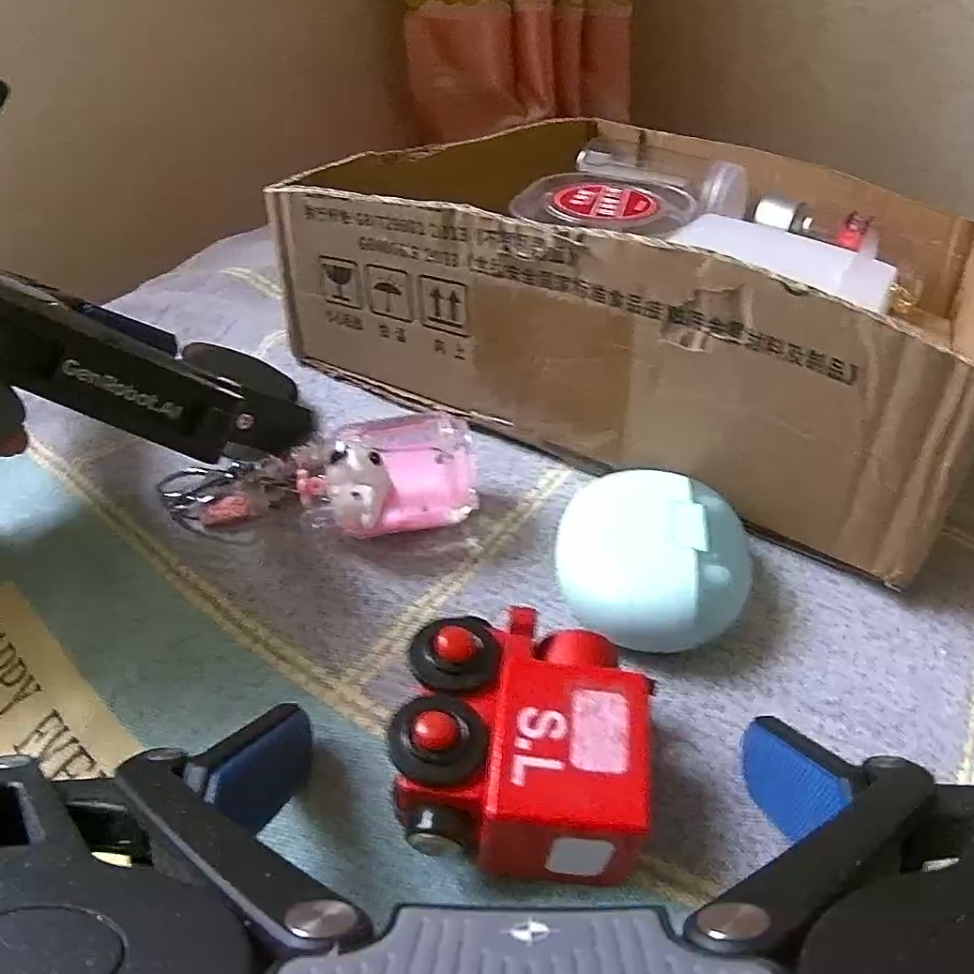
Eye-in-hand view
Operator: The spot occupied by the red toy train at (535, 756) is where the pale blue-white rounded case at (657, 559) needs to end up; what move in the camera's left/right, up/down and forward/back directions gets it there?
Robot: left by 3.0 centimetres, down by 3.2 centimetres, back by 5.5 centimetres
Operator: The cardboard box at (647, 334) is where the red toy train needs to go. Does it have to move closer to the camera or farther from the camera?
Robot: farther
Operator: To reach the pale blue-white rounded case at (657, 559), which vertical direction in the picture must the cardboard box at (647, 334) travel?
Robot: down
